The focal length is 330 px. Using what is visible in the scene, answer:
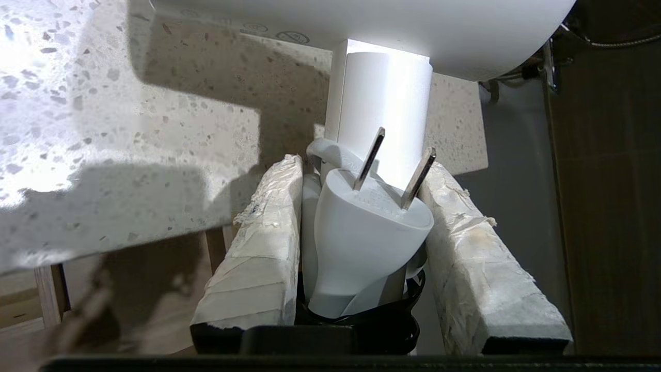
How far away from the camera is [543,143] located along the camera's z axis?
85.1 centimetres

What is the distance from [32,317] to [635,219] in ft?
3.934

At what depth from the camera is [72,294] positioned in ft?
1.791

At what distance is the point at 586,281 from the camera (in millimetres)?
864

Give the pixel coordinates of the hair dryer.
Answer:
(382,98)

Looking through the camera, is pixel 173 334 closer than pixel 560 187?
Yes

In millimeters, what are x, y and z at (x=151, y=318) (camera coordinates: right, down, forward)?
(-340, 246, 613)

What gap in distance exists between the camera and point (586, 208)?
0.835 meters

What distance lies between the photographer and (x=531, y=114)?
0.826 metres

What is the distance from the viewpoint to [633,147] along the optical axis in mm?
744

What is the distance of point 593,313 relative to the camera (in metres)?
0.867

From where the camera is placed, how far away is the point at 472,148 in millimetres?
303

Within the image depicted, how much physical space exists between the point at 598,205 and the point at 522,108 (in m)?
0.312

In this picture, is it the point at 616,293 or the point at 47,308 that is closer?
the point at 47,308

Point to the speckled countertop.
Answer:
(104, 104)

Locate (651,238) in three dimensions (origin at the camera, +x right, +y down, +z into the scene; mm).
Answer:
(741, 121, 753)

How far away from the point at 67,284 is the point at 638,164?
46.44 inches

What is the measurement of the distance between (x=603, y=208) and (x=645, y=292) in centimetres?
21.4
